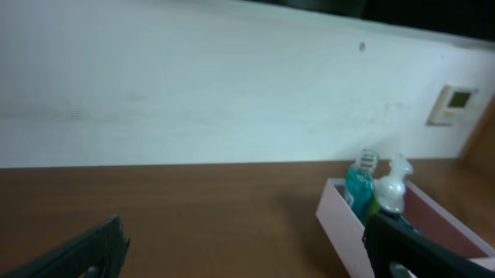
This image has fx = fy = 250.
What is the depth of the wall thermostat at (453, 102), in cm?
72.6
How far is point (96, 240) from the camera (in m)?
0.08
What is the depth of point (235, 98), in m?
0.60
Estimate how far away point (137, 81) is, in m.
0.53
